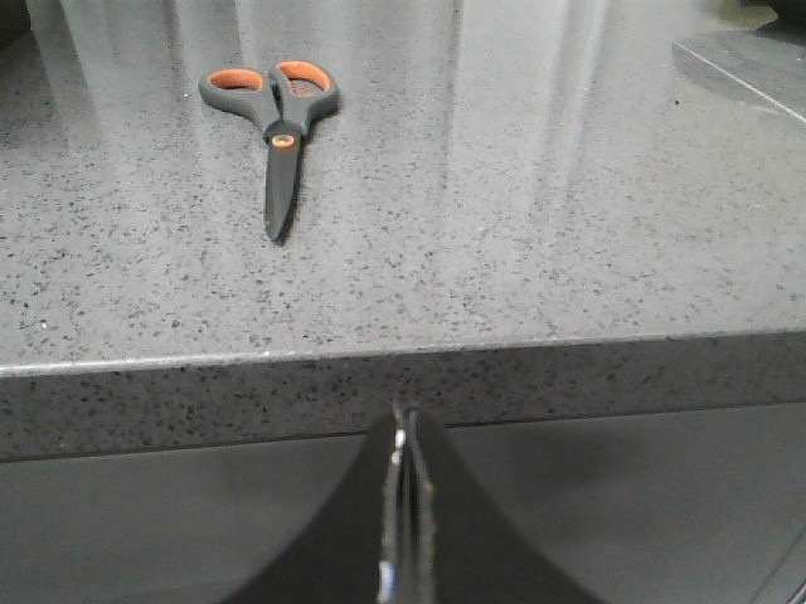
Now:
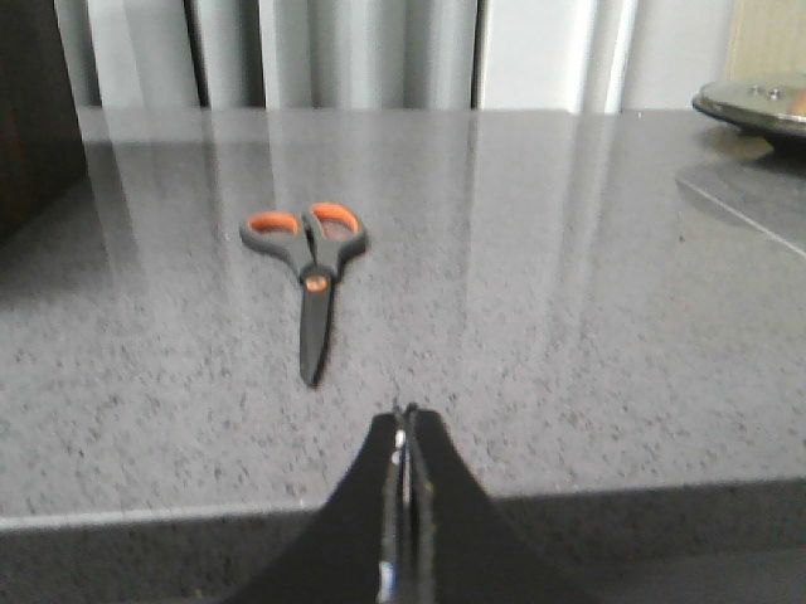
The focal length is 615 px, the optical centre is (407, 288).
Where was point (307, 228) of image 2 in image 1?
[274, 86]
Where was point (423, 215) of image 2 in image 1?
[402, 77]
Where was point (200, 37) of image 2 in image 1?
out of view
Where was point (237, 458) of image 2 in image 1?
[196, 311]
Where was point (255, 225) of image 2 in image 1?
[215, 82]
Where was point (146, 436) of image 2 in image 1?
[98, 288]
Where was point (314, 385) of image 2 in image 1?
[280, 242]
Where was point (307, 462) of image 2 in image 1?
[273, 315]
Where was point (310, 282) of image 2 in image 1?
[277, 140]
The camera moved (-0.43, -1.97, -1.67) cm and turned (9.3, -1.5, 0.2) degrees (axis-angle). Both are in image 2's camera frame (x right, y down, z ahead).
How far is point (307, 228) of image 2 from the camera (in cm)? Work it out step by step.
In image 1: (274, 86)
Lens distortion: small
With the camera's turn undone = (274, 86) rotated by (-9.3, 1.5, -0.2) degrees = (295, 193)
Shift in y = 193 - 228 = -35 px
Pixels from centre = 193 - 288 = -95 px
Depth = (focal length * move down - pixels from centre * move ahead) / shift = (615 * (-1.97) - (-95) * (-1.67)) / (-35) = (-1211.55 - 158.65) / (-35) = -1370.2 / (-35) = 39.1 cm
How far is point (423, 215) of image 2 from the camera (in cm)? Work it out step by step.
In image 1: (402, 77)
Lens distortion: small
With the camera's turn undone = (402, 77) rotated by (-9.3, 1.5, -0.2) degrees = (417, 184)
Shift in y = 184 - 215 = -31 px
Pixels from centre = 184 - 288 = -104 px
Depth = (focal length * move down - pixels from centre * move ahead) / shift = (615 * (-1.97) - (-104) * (-1.67)) / (-31) = (-1211.55 - 173.68) / (-31) = -1385.23 / (-31) = 44.7 cm
